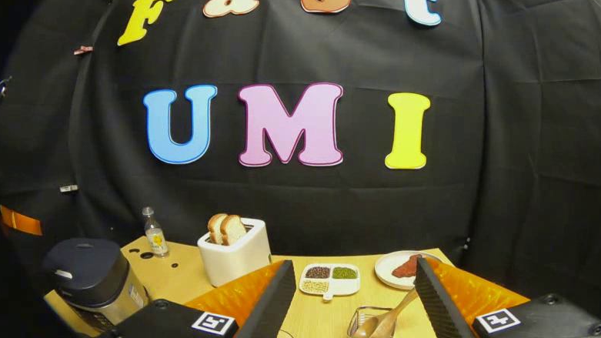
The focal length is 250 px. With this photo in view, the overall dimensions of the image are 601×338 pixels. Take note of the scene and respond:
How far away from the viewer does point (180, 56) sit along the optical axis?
2.573 ft

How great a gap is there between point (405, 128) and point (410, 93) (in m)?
0.152

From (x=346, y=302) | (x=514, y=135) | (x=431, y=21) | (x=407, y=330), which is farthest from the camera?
(x=431, y=21)

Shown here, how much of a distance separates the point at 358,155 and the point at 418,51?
531 millimetres

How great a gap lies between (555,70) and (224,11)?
1297 mm

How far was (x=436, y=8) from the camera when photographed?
2.457 ft

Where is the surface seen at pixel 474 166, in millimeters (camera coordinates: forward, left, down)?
(832, -705, 0)

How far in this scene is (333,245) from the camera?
2.866 ft

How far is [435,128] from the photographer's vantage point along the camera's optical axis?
0.818 meters

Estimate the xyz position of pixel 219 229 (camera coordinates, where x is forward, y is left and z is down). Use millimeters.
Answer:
(573, 205, 167)

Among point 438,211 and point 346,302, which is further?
point 438,211

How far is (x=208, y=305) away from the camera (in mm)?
92

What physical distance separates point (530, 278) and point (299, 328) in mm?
830

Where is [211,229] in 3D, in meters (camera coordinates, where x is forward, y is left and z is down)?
(0.577, 0.230, 0.172)

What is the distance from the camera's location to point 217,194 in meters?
0.859

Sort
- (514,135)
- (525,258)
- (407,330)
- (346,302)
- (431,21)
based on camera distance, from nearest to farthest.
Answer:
(407,330)
(346,302)
(525,258)
(514,135)
(431,21)

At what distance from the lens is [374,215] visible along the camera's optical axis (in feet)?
2.812

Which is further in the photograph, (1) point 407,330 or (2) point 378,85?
(2) point 378,85

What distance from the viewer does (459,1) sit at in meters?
0.735

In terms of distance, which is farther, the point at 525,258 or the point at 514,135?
the point at 514,135

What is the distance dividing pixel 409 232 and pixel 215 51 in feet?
3.524

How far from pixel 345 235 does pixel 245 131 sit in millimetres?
544

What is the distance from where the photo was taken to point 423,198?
0.849 m
